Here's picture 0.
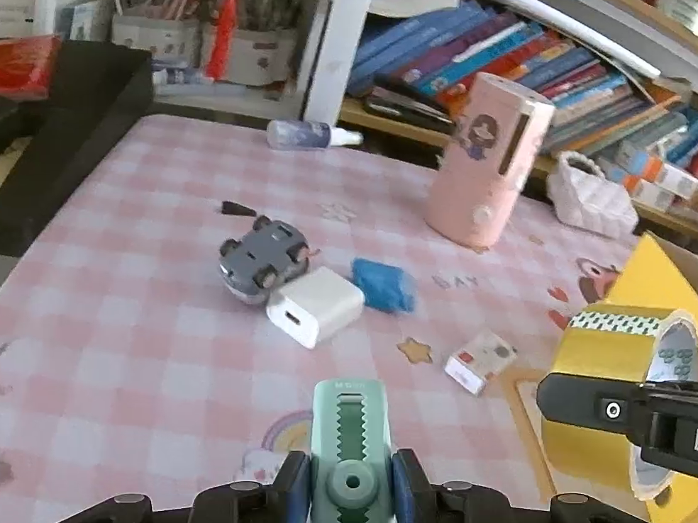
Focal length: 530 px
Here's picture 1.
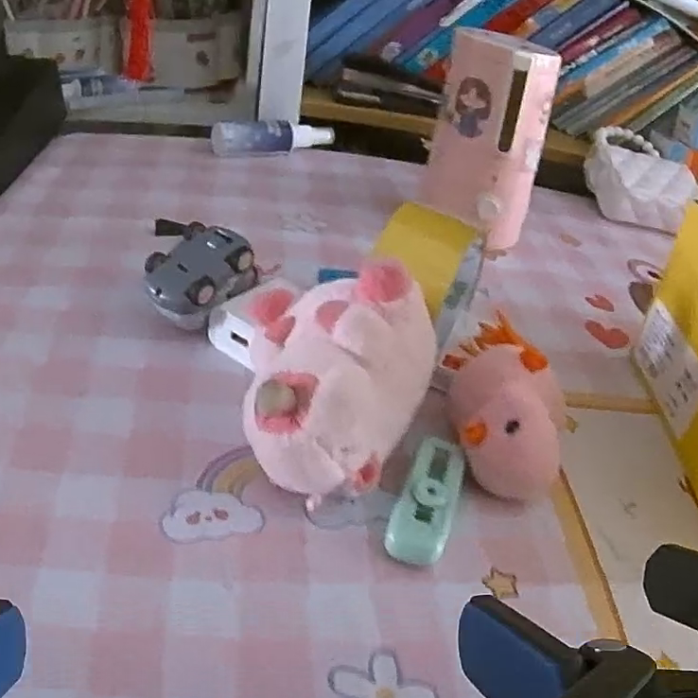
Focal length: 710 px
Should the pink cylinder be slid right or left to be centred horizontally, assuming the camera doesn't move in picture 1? left
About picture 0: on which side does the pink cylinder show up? right
